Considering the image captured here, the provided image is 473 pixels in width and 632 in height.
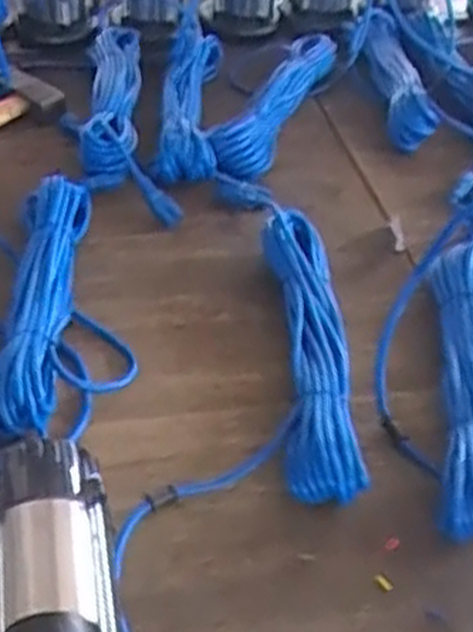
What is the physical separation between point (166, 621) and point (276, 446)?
0.171 meters

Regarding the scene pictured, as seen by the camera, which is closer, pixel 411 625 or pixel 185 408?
pixel 411 625

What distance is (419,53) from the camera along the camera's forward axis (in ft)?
4.365

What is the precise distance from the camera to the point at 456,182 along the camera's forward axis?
1113 mm

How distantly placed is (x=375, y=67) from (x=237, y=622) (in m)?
0.844

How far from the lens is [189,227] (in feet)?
3.460

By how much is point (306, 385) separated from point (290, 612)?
0.198 metres

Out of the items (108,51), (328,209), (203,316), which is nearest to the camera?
(203,316)

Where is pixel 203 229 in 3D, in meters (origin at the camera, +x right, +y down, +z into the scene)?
(-0.036, -0.095, 1.047)

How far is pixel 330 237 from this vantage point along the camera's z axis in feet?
3.403

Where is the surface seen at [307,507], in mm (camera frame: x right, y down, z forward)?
(56, 150, 757)

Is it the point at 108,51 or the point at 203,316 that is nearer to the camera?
the point at 203,316

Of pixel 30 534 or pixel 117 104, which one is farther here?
pixel 117 104

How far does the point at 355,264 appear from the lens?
1002mm

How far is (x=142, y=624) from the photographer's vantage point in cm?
67.2

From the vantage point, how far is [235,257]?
96.5 cm

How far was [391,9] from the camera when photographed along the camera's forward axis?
53.13 inches

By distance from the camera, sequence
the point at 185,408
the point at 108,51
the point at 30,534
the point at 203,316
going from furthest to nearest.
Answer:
the point at 108,51, the point at 203,316, the point at 185,408, the point at 30,534

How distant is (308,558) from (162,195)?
0.465 m

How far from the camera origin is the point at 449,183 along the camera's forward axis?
111.5 centimetres

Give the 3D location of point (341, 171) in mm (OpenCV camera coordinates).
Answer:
(125, -173, 1149)

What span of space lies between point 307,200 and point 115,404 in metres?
0.389

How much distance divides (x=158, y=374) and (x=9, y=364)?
135 millimetres
